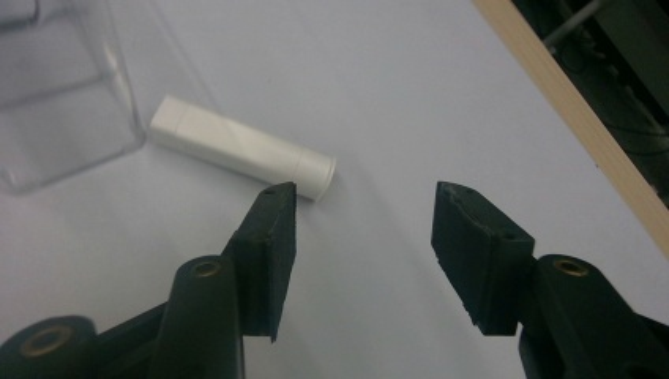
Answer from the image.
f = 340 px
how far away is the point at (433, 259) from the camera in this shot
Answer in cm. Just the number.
20.6

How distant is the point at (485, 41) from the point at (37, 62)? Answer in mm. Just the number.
308

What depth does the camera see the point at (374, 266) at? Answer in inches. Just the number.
7.5

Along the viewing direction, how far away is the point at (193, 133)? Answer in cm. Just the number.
15.9

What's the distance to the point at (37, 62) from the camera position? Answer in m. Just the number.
0.163

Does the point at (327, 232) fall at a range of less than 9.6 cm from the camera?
Nope.

